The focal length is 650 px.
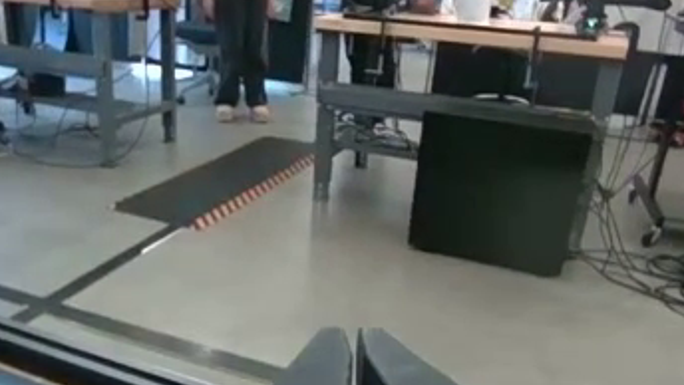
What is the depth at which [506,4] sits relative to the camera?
3012 mm

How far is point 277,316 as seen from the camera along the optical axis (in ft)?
6.934

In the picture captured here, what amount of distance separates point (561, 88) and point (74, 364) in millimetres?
2860

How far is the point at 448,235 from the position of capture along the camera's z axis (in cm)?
274.8

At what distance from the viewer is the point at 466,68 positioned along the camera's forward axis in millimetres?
3200

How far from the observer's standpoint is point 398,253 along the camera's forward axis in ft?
8.608

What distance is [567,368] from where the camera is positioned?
1.906 meters

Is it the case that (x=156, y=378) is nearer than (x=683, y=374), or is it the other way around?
(x=156, y=378)

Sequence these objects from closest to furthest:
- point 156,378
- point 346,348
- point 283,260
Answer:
point 346,348 < point 156,378 < point 283,260

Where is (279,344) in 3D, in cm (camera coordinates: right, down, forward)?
(-19.4, 46.8, 195.7)

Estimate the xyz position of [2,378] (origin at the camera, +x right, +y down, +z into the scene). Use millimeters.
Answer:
(-198, 108, 358)

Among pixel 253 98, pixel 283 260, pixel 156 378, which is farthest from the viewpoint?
pixel 253 98

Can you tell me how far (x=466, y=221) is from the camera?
269.8cm

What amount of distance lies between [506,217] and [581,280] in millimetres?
373

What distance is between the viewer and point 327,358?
90mm

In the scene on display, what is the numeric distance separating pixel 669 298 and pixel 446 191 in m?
0.906

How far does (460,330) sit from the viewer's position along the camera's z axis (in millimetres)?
2080

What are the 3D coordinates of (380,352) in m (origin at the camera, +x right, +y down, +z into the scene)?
(0.005, 0.023, 0.092)

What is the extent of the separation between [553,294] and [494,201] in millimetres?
462

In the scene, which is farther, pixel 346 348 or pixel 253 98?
pixel 253 98

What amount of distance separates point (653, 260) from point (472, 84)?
1139 millimetres

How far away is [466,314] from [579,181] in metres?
0.704
